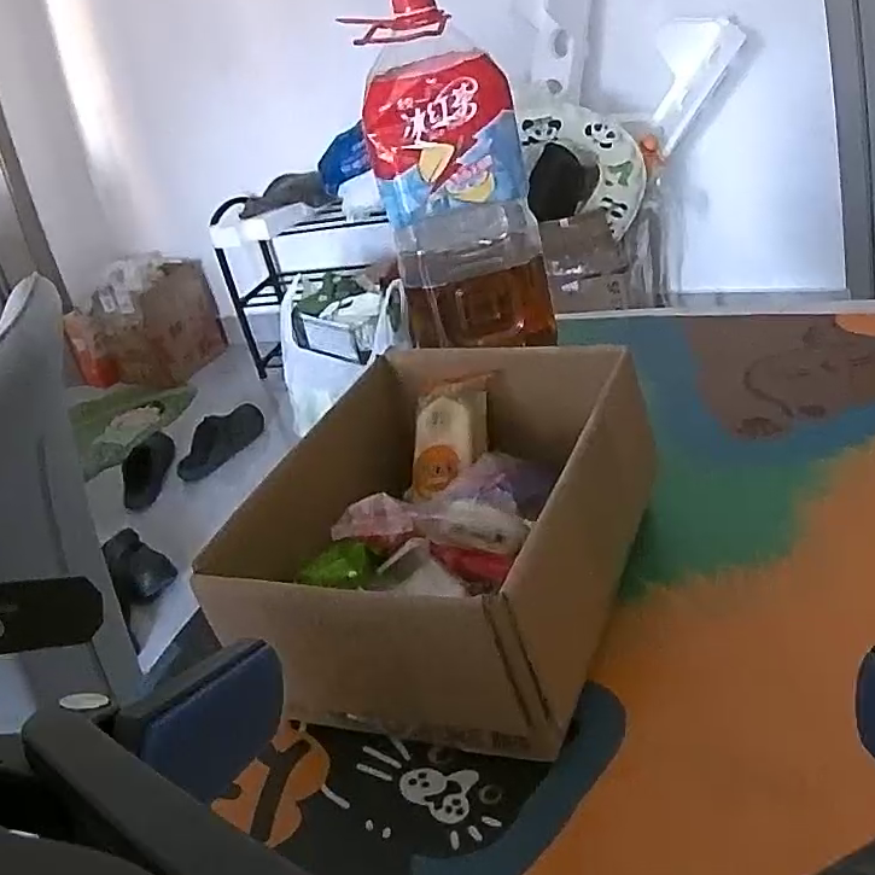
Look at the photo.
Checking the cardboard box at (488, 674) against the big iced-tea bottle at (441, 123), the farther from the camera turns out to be the big iced-tea bottle.
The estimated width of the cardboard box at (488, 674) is 0.186 m.
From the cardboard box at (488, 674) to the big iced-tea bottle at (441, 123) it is 0.397 m.
